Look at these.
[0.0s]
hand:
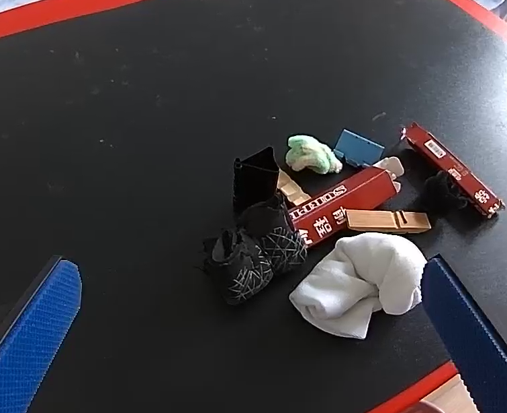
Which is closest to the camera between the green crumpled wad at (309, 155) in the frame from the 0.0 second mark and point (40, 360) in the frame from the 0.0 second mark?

point (40, 360) in the frame from the 0.0 second mark

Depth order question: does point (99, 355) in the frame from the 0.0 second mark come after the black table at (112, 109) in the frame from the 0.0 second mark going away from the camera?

nope

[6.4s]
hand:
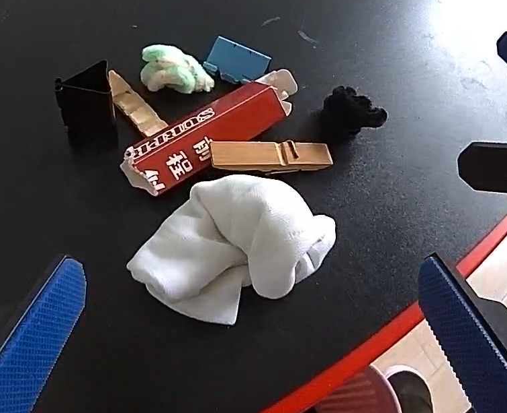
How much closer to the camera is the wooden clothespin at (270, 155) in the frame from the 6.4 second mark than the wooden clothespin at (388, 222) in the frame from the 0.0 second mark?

6 cm

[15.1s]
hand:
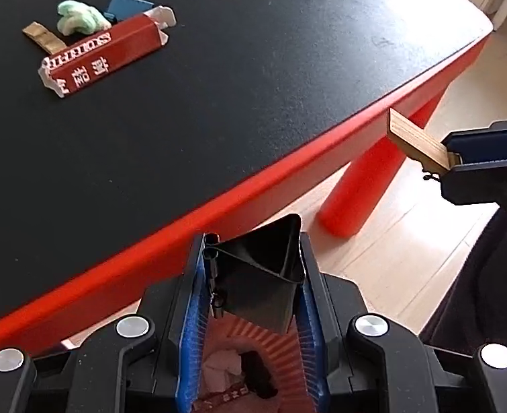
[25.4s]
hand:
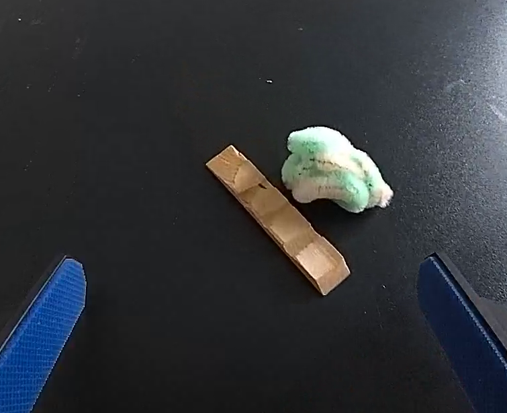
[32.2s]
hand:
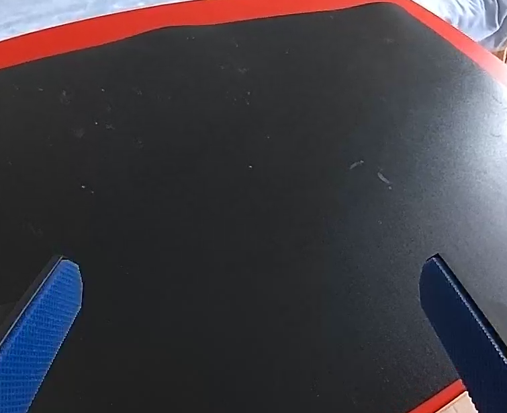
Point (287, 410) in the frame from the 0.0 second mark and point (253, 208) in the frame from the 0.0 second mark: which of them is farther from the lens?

point (253, 208) in the frame from the 0.0 second mark

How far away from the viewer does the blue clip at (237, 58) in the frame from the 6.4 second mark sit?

about 21 cm

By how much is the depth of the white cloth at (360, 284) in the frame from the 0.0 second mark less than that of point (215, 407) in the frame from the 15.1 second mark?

35 cm

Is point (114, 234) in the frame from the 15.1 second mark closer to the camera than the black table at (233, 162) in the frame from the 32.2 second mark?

yep

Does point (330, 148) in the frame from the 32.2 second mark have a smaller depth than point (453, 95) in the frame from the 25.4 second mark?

nope

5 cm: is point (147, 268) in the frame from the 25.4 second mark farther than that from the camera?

yep

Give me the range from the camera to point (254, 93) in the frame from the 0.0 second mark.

about 32 cm

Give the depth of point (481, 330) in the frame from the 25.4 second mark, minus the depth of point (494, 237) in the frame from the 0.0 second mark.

-17 cm

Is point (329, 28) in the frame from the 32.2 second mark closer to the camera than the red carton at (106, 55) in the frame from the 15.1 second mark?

nope

